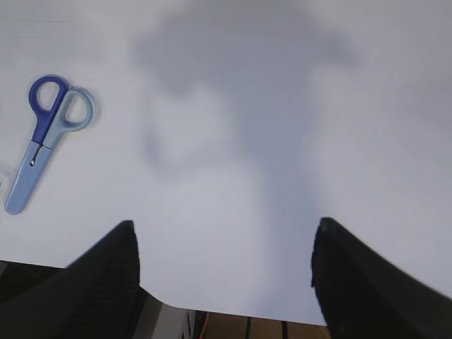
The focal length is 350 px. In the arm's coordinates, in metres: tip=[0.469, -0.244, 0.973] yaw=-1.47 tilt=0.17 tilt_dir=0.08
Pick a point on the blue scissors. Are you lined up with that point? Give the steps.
Blue scissors: at (52, 123)
Spot straight below the gripper: (219, 132)
Gap right in the picture ≈ -0.135 m
Gap up in the picture ≈ 0.009 m
Picture right, in the arm's axes = (cos(yaw), sin(yaw)) = (cos(-1.47), sin(-1.47)) = (0.101, -0.995)
Picture up, in the arm's axes = (-sin(yaw), cos(yaw)) = (0.995, 0.101)
Move = gap right × picture right + gap up × picture up = -0.135 × (0.101, -0.995) + 0.009 × (0.995, 0.101) = (-0.005, 0.135) m
Target = tip + move = (0.469, -0.244) + (-0.005, 0.135) = (0.464, -0.109) m
Distance to move = √((-0.005)² + 0.135²) = 0.135 m
Lined up (within 0.02 m)? 0.135 ≥ 0.02, so no
